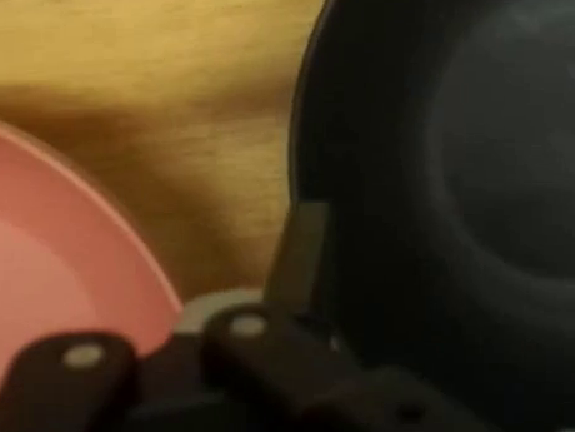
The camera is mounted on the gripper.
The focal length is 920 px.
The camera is 26.9 cm above the table.
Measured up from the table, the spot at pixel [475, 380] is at 3.2 cm.
